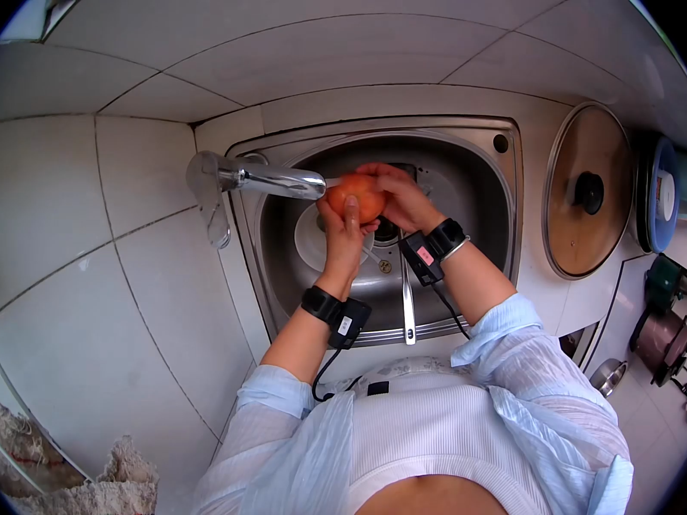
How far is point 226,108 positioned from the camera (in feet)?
1.081

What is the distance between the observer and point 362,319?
33.0cm

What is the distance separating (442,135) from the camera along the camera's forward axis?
1.165 ft

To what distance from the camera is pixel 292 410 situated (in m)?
0.279

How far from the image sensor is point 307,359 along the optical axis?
1.095 ft

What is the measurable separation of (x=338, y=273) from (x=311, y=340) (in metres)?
0.097

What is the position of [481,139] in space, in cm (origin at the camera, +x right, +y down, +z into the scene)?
(22.3, -18.9, 35.0)

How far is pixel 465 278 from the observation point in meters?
0.313

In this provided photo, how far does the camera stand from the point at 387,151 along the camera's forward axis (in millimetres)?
514

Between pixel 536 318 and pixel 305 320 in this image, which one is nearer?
pixel 536 318

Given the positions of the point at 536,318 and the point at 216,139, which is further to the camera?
the point at 216,139

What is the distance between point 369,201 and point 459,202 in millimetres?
247

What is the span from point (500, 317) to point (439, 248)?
121 millimetres

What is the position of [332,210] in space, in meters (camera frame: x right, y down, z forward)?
(-0.016, -0.068, 0.380)

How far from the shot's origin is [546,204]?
1.008 ft

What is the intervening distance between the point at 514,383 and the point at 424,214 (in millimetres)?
238

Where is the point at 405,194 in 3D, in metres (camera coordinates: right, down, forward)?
(0.082, -0.082, 0.331)

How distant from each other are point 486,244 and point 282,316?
0.443 meters

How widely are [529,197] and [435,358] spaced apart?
0.333 metres

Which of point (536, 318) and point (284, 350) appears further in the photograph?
point (284, 350)

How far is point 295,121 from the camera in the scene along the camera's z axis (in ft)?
1.137
